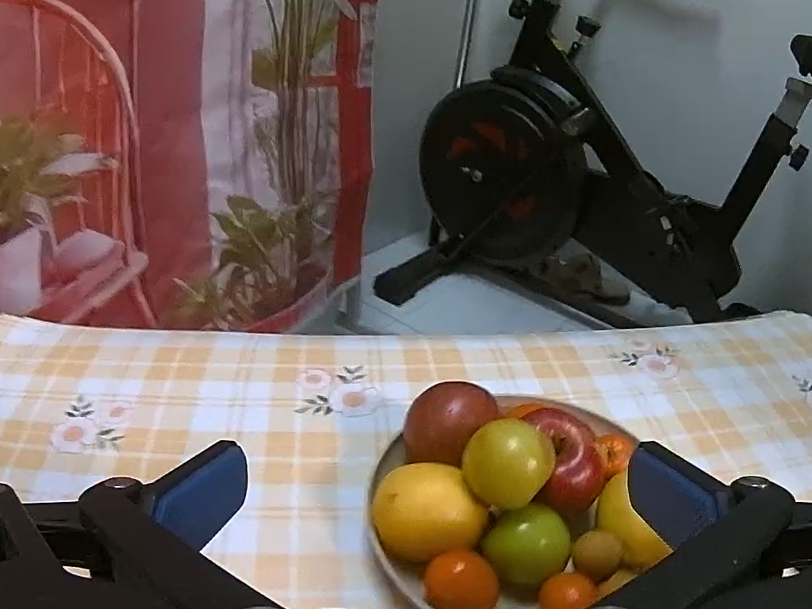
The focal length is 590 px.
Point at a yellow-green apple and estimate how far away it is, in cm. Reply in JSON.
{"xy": [509, 462], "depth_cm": 28.5}
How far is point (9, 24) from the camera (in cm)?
39.2
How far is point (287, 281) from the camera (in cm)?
94.9
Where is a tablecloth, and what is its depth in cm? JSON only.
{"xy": [146, 396], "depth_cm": 40.8}
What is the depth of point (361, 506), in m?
0.350
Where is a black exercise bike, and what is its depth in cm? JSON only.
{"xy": [573, 183], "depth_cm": 129.5}
